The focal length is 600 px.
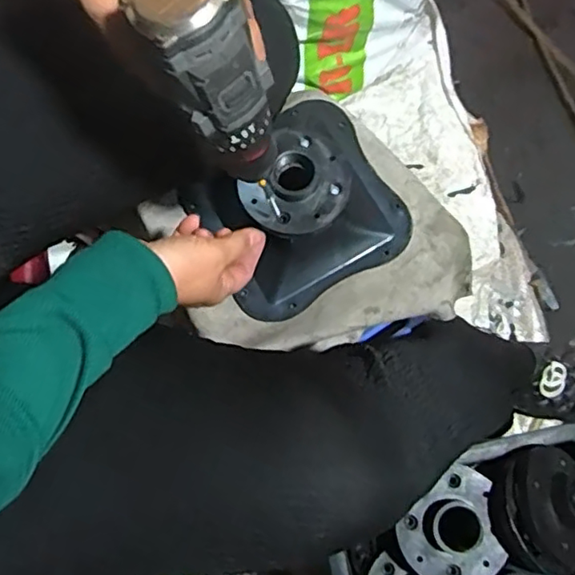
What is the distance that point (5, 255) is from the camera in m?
0.457

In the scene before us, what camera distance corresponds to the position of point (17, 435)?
0.321 m

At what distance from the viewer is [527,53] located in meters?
0.900

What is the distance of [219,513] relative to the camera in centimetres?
35.2

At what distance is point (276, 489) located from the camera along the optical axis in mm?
343

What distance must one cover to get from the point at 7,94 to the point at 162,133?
4.53 inches

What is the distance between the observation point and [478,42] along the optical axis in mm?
914

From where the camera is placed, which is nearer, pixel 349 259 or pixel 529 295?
pixel 349 259

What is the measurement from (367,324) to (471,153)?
16.16 inches

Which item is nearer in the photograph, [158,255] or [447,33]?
[158,255]

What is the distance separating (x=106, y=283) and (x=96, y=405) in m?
0.079

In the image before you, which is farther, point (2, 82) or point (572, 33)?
point (572, 33)

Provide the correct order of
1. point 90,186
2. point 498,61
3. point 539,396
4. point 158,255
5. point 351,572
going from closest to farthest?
point 158,255
point 90,186
point 351,572
point 539,396
point 498,61

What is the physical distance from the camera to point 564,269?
83.1 centimetres

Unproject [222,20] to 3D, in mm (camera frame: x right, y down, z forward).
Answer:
(-31, -127, 283)

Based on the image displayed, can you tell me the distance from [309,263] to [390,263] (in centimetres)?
7.9

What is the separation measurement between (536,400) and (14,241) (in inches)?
24.04

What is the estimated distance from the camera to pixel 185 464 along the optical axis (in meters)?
0.366

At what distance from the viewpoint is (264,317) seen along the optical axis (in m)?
0.558

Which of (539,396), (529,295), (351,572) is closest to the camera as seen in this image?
(351,572)

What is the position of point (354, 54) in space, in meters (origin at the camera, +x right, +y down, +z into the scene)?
(0.087, -0.303, 0.773)

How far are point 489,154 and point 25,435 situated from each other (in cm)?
73.7

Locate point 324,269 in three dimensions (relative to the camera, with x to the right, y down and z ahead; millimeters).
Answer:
(35, -17, 555)
